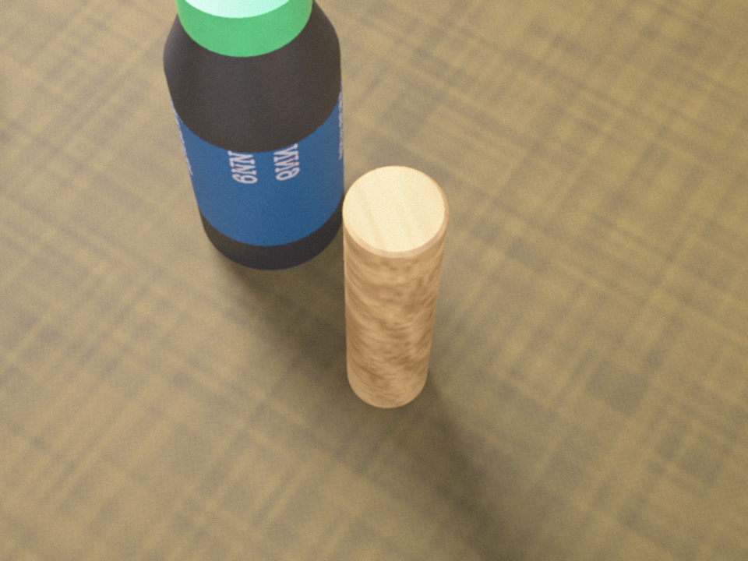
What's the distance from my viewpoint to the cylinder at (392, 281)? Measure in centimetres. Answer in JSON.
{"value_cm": 24.2}

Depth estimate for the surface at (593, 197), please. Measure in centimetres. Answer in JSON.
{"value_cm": 34.1}

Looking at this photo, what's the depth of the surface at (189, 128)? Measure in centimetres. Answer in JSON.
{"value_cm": 27.6}

